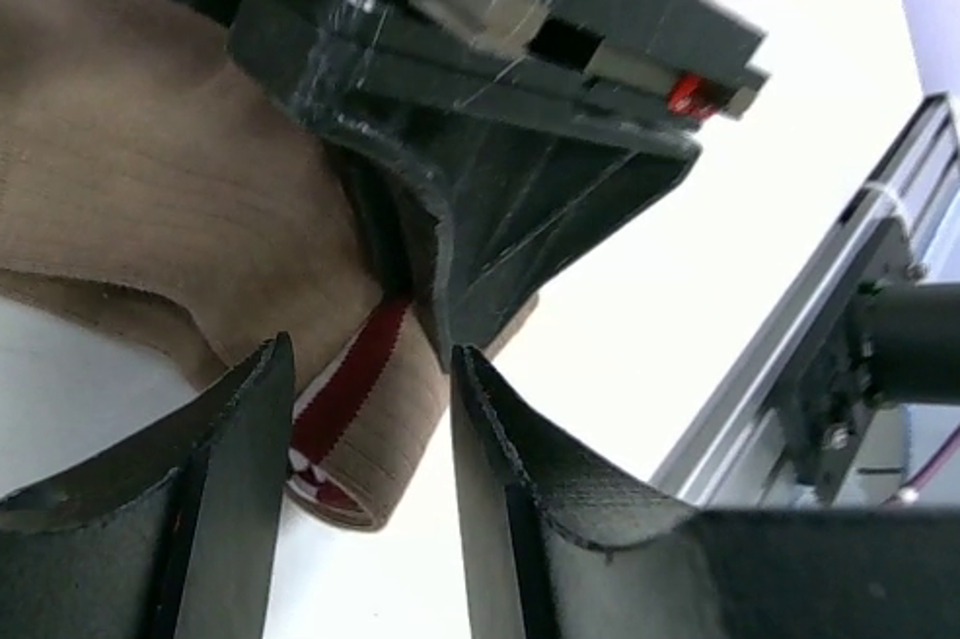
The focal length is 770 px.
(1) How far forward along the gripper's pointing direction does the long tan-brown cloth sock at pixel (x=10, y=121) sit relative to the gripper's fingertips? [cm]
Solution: 3.3 cm.
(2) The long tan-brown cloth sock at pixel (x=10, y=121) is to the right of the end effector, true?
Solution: No.
